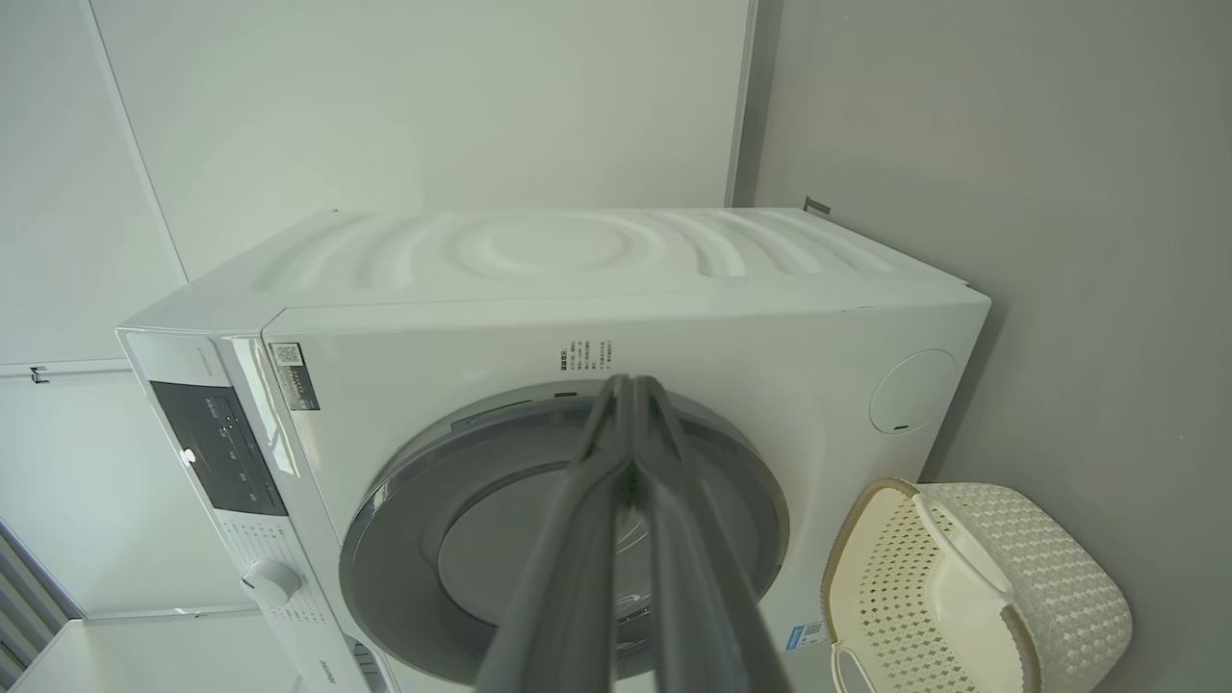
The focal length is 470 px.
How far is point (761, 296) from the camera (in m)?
0.435
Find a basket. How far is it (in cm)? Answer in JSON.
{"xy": [960, 619], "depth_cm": 50.0}
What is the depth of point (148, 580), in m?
1.157
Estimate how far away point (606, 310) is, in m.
0.390
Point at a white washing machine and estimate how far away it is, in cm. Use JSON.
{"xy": [373, 367], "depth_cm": 36.4}
